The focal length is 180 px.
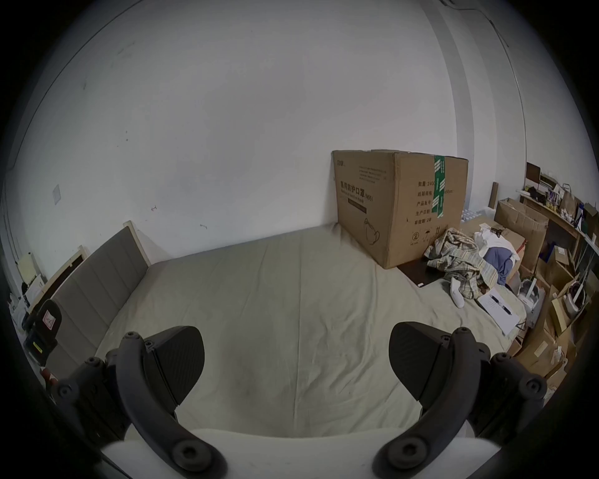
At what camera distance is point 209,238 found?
1.133 m

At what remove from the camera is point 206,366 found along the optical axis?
422 millimetres

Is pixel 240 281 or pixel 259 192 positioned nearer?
pixel 240 281

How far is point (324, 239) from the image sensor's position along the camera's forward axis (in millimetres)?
1053

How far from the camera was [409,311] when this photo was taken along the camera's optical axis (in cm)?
51.6

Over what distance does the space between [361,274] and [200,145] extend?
114.1 centimetres

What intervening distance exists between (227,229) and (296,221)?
1.569ft

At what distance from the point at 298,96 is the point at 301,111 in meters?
0.101

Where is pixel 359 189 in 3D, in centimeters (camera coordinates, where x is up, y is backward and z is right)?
(25.7, -83.9, 30.2)

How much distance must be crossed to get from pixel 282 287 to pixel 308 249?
31.6cm

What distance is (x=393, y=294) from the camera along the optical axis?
602 mm

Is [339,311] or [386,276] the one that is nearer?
[339,311]

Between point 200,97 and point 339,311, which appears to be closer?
point 339,311

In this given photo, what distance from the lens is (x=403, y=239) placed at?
680mm

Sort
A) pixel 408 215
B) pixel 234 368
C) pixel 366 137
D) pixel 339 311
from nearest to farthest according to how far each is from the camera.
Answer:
pixel 234 368 < pixel 339 311 < pixel 408 215 < pixel 366 137

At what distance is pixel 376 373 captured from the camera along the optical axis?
0.363m

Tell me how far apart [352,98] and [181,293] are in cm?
154.1

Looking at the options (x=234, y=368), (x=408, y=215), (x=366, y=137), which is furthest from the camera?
(x=366, y=137)

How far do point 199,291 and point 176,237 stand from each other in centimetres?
56.8

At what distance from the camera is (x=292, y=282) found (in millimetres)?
753

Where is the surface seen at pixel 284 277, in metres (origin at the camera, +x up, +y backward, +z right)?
(-0.168, -0.794, -0.067)

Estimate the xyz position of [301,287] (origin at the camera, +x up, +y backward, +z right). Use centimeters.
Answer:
(-19.5, -72.2, 0.9)

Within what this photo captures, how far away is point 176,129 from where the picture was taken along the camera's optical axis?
2.543 ft
